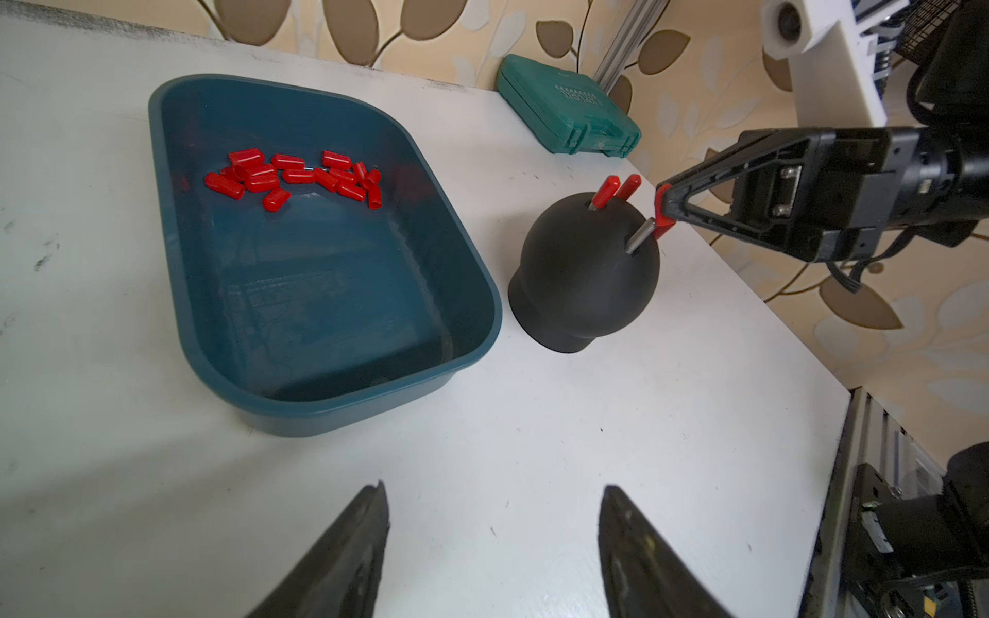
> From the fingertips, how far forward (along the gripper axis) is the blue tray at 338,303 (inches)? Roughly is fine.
6 in
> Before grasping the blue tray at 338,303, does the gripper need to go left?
yes
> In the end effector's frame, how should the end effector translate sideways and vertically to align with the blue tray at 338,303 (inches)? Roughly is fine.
left by 4 in, then down by 1 in
